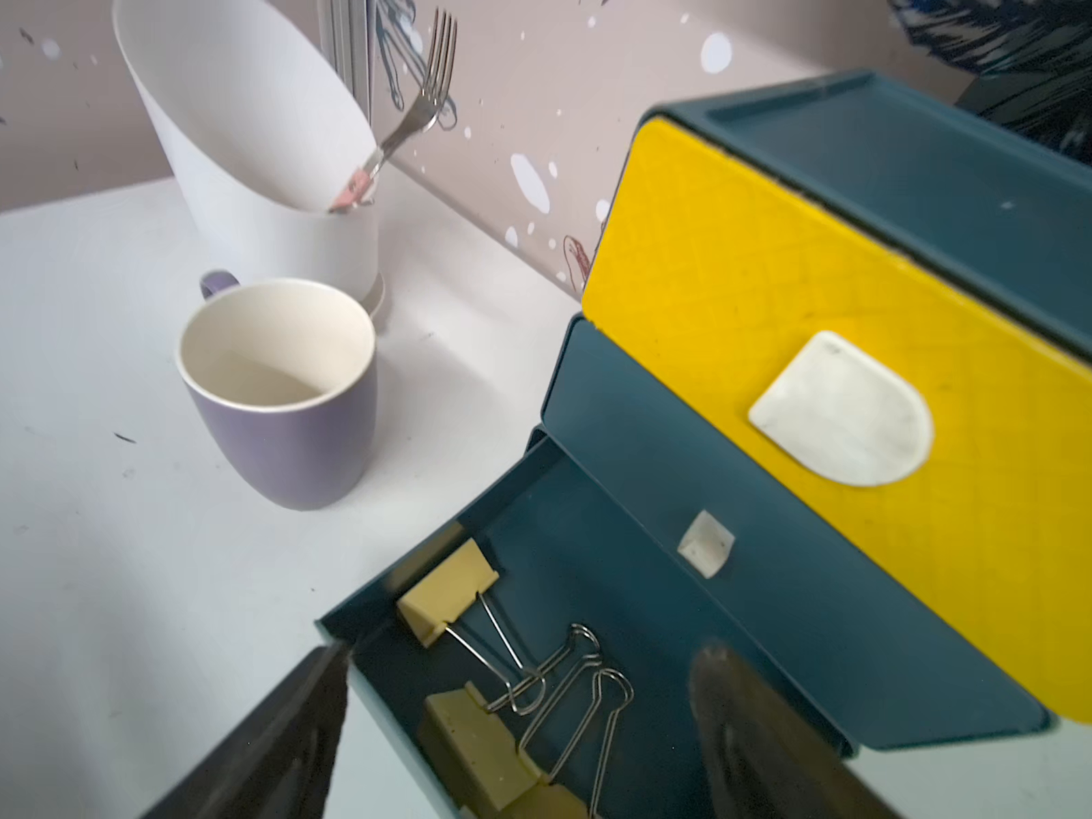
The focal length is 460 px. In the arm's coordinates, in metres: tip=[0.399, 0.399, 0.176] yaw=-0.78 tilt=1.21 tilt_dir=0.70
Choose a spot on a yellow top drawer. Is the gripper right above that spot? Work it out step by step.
Yellow top drawer: at (1022, 533)
Where the gripper would land: (444, 761)
Offset right in the image ≈ 0.116 m
Offset up in the image ≈ 0.028 m
Image right, in the arm's axes = (cos(yaw), sin(yaw)) = (cos(-0.78), sin(-0.78)) = (0.711, -0.703)
Image up, in the arm's axes = (-sin(yaw), cos(yaw)) = (0.703, 0.711)
Move = offset right × image right + offset up × image up = 0.116 × (0.711, -0.703) + 0.028 × (0.703, 0.711) = (0.102, -0.062) m
New position = tip + move = (0.399, 0.399) + (0.102, -0.062) = (0.501, 0.337) m
Length of the move = √(0.102² + (-0.062)²) = 0.119 m
Lined up (within 0.02 m)? 0.119 ≥ 0.02, so no
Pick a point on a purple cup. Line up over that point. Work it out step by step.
Purple cup: at (276, 342)
Where the gripper would land: (444, 761)
Offset right in the image ≈ -0.112 m
Offset up in the image ≈ 0.155 m
Image right, in the arm's axes = (cos(yaw), sin(yaw)) = (cos(-0.78), sin(-0.78)) = (0.711, -0.703)
Image up, in the arm's axes = (-sin(yaw), cos(yaw)) = (0.703, 0.711)
Move = offset right × image right + offset up × image up = -0.112 × (0.711, -0.703) + 0.155 × (0.703, 0.711) = (0.029, 0.189) m
New position = tip + move = (0.399, 0.399) + (0.029, 0.189) = (0.428, 0.588) m
Length of the move = √(0.029² + 0.189²) = 0.191 m
Lined up already (within 0.02 m)? 0.191 ≥ 0.02, so no
